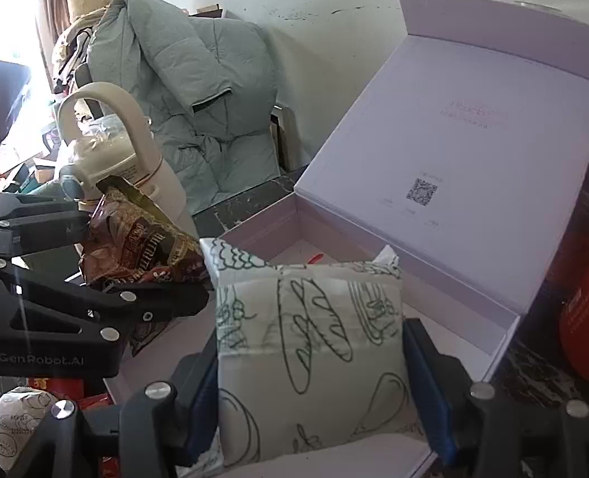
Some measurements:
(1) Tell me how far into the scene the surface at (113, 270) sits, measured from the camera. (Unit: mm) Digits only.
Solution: 161
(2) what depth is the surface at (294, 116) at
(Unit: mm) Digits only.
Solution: 901
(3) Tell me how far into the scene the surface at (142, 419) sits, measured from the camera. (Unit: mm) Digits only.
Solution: 65
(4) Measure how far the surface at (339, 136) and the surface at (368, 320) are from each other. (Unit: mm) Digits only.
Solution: 248
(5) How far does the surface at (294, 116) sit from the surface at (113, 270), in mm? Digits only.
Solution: 826
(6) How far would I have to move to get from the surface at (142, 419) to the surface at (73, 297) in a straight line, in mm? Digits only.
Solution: 75
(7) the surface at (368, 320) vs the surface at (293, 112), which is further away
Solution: surface at (293, 112)
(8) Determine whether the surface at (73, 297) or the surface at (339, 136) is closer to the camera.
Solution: surface at (73, 297)
